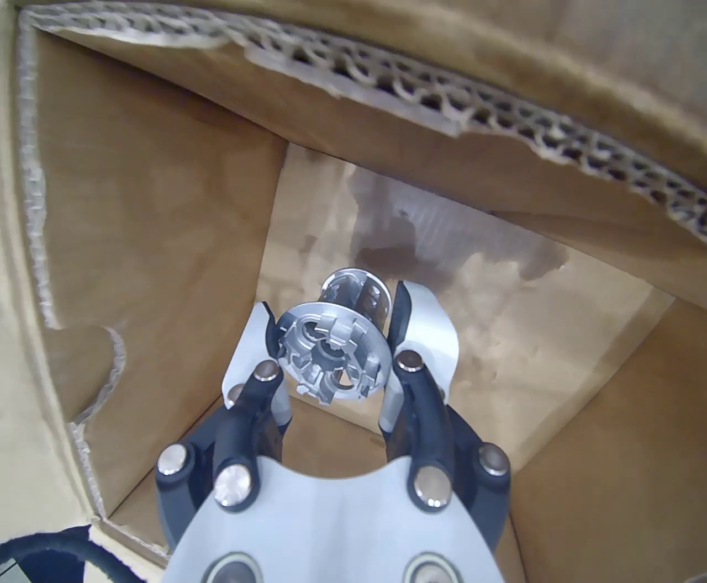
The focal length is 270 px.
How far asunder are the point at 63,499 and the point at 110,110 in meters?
0.181

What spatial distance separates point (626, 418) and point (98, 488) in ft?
1.062

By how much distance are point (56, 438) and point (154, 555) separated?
3.69 inches

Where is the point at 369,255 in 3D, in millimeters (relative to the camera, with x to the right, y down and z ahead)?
(18, -22, 201)

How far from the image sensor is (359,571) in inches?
1.77

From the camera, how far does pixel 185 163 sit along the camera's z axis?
110 mm

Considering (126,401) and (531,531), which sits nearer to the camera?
(126,401)

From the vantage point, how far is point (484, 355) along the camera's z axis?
0.679 feet

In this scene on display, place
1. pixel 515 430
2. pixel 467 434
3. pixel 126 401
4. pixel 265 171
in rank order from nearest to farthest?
1. pixel 467 434
2. pixel 126 401
3. pixel 265 171
4. pixel 515 430

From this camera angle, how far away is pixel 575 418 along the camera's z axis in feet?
0.676

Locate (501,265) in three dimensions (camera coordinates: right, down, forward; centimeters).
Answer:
(11.0, -1.4, 18.3)

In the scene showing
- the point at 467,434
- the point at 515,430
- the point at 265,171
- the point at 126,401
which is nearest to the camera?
the point at 467,434

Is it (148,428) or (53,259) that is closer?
(53,259)

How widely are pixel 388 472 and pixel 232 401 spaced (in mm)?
52

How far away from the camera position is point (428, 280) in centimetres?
19.8

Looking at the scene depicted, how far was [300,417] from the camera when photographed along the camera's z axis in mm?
245

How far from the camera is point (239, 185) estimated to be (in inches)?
6.06

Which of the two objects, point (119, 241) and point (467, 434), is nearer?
point (467, 434)

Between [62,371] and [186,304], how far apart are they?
61mm

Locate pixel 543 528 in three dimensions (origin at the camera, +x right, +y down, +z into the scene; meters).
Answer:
(0.159, 0.192, 0.190)

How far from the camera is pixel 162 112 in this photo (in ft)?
0.297

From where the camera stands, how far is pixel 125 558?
0.131 metres

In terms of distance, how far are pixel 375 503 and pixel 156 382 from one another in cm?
14.3
